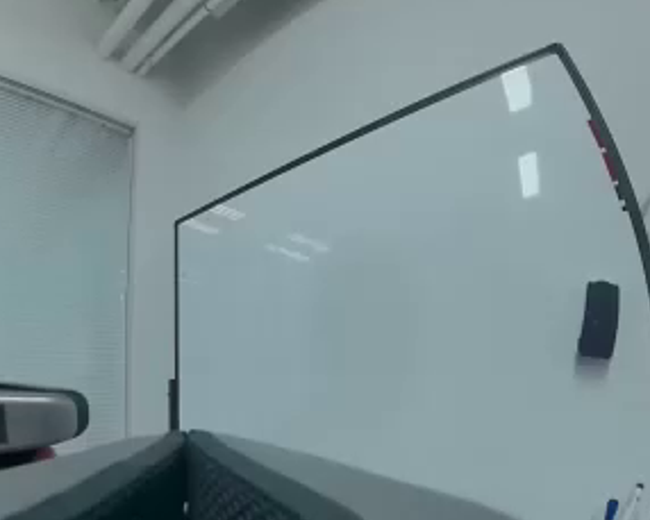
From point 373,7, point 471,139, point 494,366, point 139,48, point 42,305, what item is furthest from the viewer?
point 139,48

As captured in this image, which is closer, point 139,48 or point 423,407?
point 423,407

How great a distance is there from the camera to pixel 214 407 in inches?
38.01

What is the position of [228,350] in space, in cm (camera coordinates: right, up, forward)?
(-27.4, -27.4, 97.9)

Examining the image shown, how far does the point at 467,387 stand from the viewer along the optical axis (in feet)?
2.183

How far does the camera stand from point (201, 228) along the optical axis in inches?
44.74

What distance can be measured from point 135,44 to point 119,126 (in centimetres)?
48.0

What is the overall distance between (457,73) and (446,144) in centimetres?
48.9

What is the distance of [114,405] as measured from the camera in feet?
3.917

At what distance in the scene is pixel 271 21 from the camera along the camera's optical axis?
1.575 metres

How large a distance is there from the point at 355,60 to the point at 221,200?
2.514 ft

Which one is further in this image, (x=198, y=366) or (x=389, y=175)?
(x=198, y=366)

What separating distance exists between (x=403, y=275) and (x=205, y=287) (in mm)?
631

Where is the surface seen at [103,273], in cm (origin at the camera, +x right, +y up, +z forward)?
(-93.3, -6.0, 125.8)

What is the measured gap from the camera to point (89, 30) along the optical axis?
1.375m

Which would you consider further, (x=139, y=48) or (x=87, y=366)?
(x=139, y=48)

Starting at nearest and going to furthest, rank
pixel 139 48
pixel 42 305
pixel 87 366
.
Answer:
pixel 42 305, pixel 87 366, pixel 139 48

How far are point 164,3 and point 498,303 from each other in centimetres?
190.1

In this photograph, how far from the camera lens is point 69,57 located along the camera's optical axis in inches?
49.16

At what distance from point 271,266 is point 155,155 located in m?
1.148

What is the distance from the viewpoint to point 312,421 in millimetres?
806

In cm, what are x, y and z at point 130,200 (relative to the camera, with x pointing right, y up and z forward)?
(-90.3, 29.5, 144.1)

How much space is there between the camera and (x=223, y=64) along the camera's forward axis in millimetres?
1722
